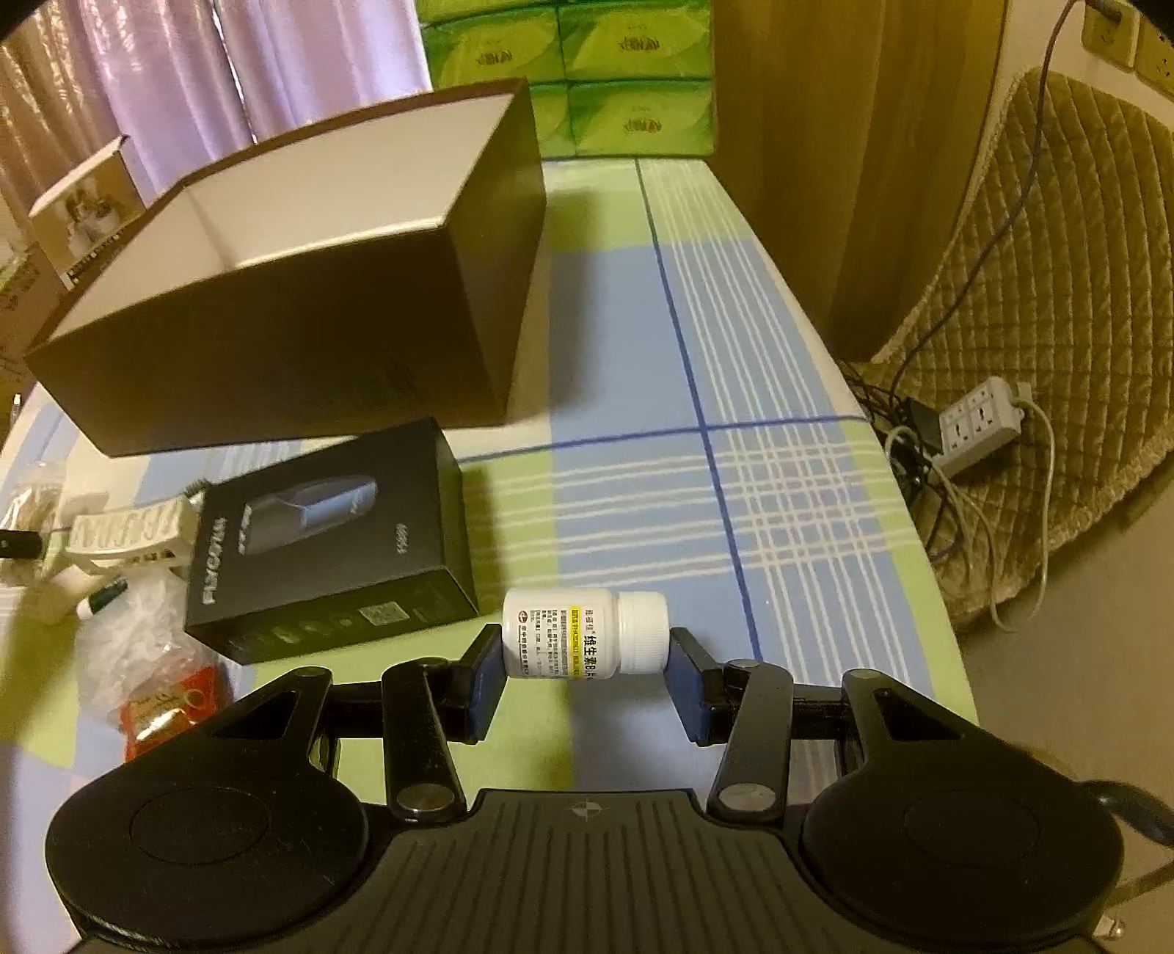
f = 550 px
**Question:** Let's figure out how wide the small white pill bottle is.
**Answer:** about 2.3 centimetres

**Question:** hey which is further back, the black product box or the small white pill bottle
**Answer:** the black product box

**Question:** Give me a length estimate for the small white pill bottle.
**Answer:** about 4.1 centimetres

